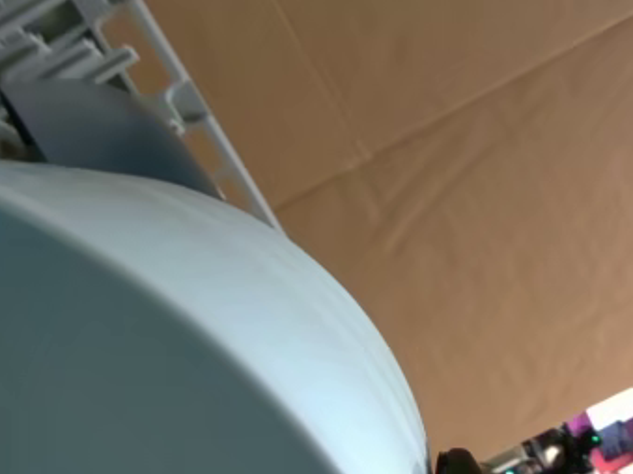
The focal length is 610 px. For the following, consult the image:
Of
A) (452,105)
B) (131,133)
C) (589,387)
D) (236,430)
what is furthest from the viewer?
(589,387)

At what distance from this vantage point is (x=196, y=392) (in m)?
0.124

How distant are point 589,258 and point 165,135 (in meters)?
0.532

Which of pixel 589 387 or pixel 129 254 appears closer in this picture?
pixel 129 254

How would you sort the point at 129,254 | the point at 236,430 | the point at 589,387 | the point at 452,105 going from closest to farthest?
the point at 129,254, the point at 236,430, the point at 452,105, the point at 589,387

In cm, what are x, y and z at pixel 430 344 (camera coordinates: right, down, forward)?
(13.7, 12.8, 71.0)

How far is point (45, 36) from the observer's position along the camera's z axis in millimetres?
463

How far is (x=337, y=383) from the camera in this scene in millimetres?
76

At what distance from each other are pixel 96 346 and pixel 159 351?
13 mm

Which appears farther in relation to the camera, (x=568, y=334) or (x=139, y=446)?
(x=568, y=334)

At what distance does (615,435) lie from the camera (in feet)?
8.399

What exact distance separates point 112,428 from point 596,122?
611 millimetres

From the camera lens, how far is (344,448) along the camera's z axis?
0.216 feet

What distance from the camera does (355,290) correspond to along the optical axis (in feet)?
2.313

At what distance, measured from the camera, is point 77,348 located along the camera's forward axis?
0.126 m

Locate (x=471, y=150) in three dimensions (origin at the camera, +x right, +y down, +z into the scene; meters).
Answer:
(0.168, -0.094, 0.641)

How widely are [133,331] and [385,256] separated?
22.73 inches

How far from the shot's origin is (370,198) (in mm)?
674

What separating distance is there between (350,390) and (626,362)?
723 millimetres

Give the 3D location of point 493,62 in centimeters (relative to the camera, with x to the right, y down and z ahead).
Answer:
(18.4, -18.1, 61.5)

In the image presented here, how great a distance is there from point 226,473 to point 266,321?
0.062m

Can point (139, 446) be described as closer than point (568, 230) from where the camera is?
Yes

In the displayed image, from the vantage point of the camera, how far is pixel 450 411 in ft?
2.397
